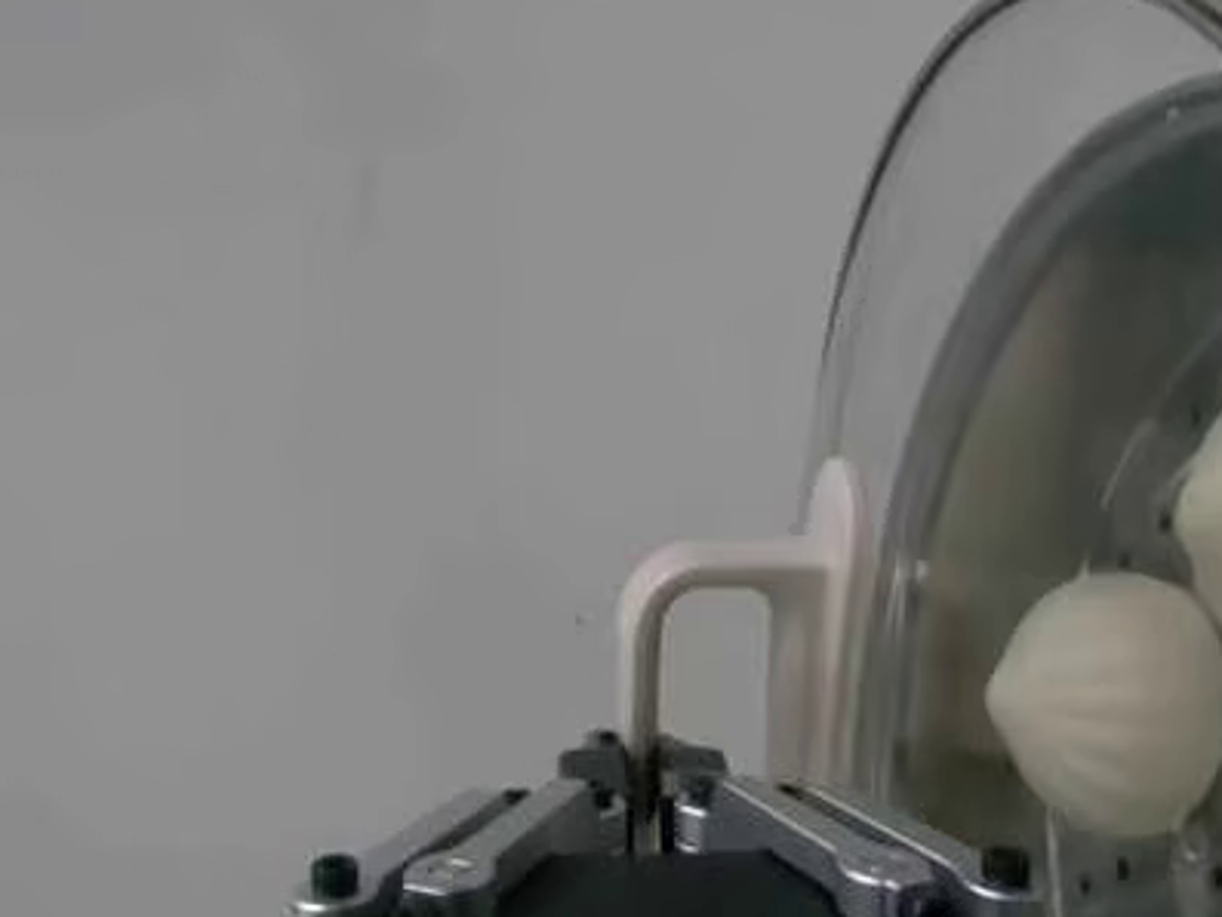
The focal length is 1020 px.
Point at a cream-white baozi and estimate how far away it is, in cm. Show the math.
Position in the image: (1106, 690)
Edges: (1059, 814), (1173, 586)
Apparent size = √((1173 − 1059)² + (814 − 586)²) = 255 px
Real size ≈ 7.4 cm
Distance from the camera = focal length × real size ÷ apparent size = 1020 × 7.4 ÷ 255 = 29.6 cm
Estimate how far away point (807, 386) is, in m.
0.538
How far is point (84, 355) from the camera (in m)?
0.547
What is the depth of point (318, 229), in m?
0.529
